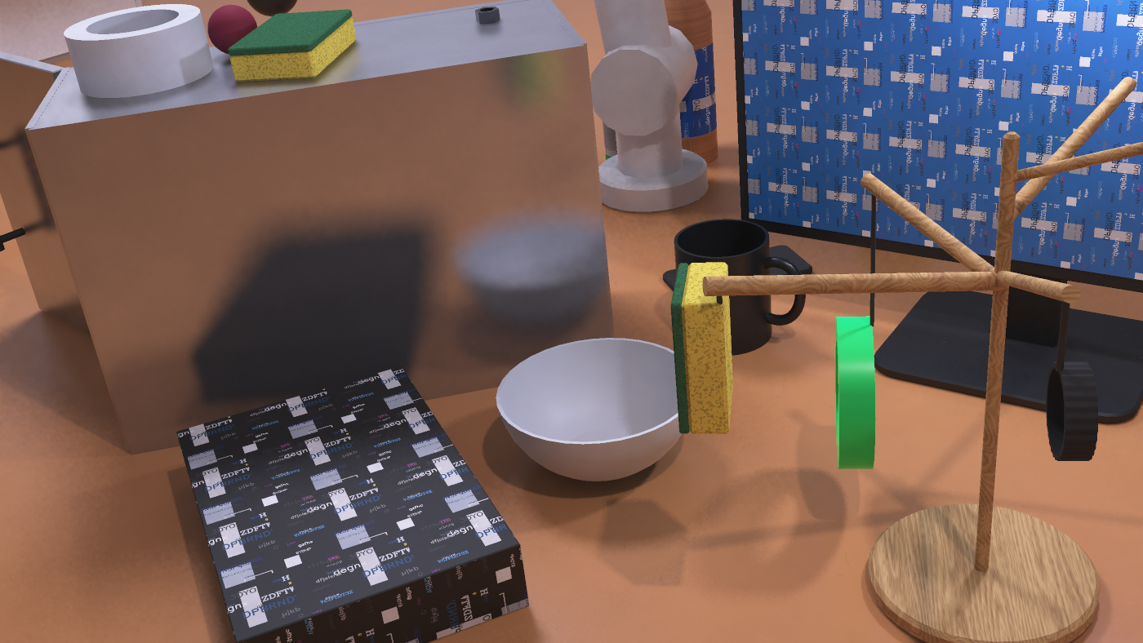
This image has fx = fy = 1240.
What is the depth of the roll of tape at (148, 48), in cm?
98.5
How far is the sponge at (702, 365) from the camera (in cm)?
75.9
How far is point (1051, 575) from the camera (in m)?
0.82
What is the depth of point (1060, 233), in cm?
102.8
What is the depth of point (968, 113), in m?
1.03
